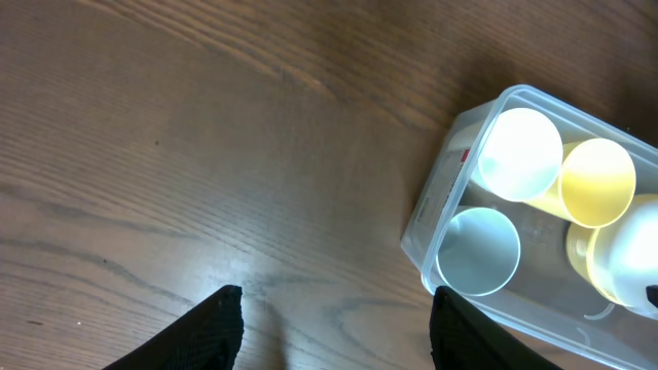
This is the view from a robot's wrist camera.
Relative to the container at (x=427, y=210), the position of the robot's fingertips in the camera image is lower.
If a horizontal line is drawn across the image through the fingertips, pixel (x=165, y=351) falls below it.
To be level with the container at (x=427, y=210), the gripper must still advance 0.211m.
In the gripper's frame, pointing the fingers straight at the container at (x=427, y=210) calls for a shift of 0.093m to the right and 0.092m down.
